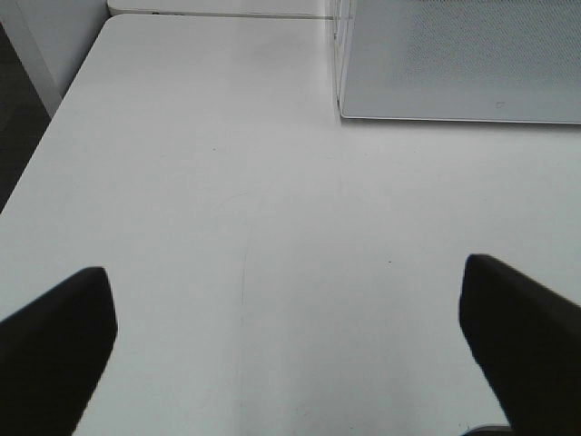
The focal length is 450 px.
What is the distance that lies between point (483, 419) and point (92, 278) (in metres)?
0.335

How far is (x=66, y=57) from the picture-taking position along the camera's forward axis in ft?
2.011

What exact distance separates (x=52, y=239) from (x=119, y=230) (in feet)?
0.208

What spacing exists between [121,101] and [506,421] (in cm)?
53.5

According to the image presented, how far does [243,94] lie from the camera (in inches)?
23.19

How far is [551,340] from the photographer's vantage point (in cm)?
8.7

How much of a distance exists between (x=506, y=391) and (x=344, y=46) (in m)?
0.422

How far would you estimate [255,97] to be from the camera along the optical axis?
1.918 feet

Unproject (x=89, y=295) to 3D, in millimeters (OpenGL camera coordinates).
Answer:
(-47, -23, -107)

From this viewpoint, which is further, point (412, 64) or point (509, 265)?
point (412, 64)

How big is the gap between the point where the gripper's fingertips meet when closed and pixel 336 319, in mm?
281

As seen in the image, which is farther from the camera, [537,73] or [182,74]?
[182,74]

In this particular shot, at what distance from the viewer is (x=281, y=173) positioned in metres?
0.500

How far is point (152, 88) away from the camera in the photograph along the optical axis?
0.597 metres

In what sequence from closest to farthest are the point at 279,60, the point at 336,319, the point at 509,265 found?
the point at 336,319 < the point at 509,265 < the point at 279,60

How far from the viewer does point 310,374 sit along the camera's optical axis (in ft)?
1.179

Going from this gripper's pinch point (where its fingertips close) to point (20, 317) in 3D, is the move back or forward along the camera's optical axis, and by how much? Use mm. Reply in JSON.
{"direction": "back", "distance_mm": 30}

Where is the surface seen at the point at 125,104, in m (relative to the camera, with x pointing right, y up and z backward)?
(-0.208, 0.119, -0.575)

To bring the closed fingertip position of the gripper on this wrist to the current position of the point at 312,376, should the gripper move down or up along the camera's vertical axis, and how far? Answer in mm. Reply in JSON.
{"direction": "down", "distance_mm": 110}

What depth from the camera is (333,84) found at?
0.602 meters

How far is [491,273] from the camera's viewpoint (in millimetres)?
108

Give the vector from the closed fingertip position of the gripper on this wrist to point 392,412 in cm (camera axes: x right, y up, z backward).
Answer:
(7.9, -13.1, -22.1)

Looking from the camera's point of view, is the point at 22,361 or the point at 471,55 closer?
the point at 22,361

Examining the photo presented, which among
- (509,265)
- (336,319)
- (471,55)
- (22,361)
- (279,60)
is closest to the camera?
(22,361)

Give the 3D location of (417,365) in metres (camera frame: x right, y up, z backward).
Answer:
(0.104, -0.135, -0.364)

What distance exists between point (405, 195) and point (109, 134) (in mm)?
352

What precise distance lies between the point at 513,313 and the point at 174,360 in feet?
1.053
